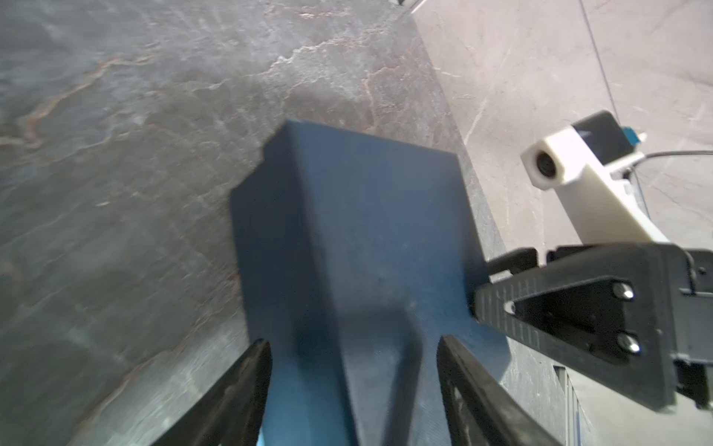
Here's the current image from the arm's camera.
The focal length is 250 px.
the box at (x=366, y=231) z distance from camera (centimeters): 9.4
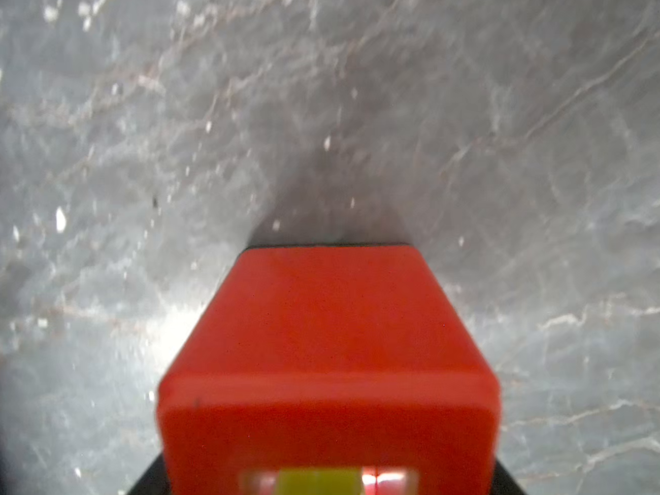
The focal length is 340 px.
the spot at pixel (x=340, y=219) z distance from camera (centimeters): 11.6
